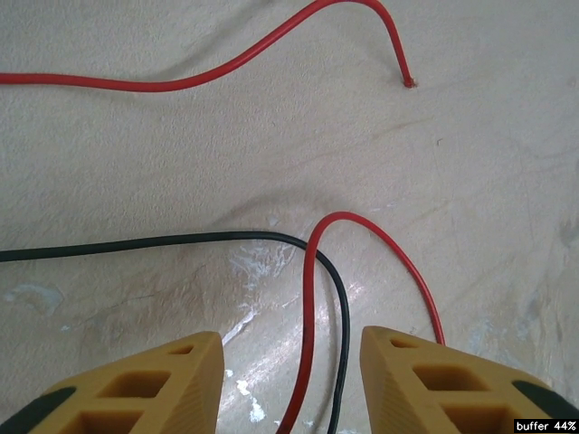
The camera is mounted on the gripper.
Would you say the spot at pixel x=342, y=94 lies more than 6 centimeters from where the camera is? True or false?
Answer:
True.
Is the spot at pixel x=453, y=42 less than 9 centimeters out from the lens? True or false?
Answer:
False.
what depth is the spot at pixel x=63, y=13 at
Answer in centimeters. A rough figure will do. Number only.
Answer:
12
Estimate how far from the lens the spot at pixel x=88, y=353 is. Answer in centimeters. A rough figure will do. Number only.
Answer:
12
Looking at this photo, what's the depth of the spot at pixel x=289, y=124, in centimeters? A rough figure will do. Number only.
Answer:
15
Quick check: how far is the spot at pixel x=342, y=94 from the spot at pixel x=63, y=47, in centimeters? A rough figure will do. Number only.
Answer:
11
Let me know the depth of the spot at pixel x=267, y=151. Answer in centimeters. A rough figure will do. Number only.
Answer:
14
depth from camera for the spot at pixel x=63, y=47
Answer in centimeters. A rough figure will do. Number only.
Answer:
12
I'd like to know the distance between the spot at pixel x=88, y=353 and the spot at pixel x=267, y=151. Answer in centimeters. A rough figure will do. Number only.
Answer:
10
